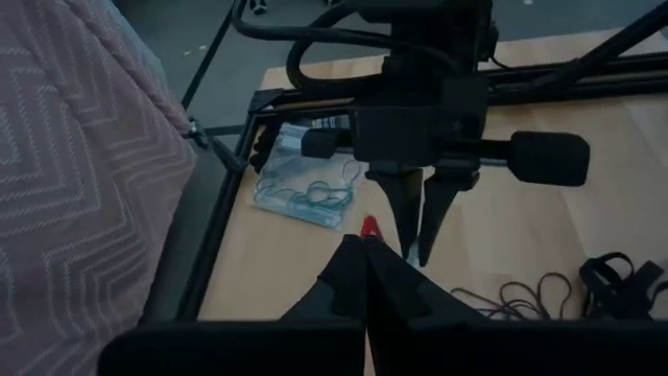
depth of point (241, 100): 197 centimeters
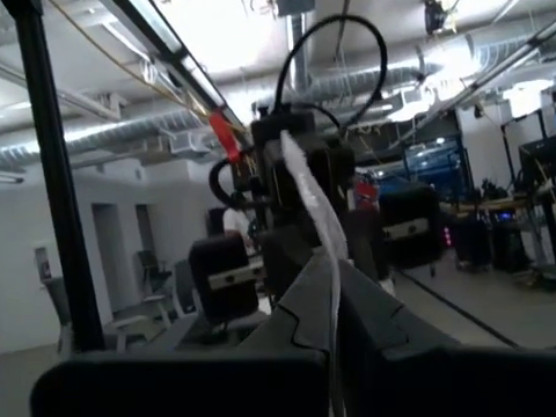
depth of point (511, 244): 376 centimeters
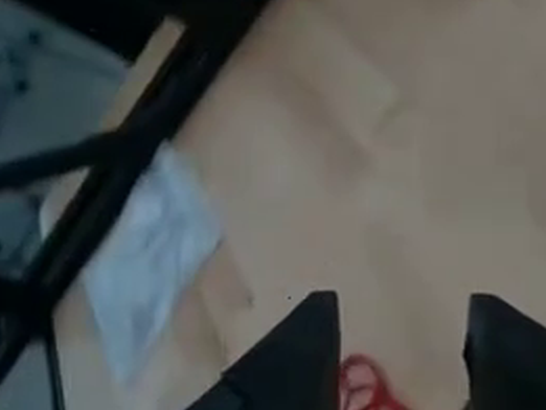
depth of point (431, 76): 42 centimeters
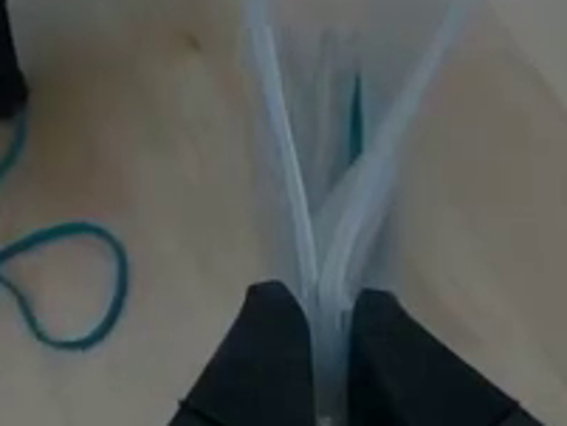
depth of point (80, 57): 31 centimeters
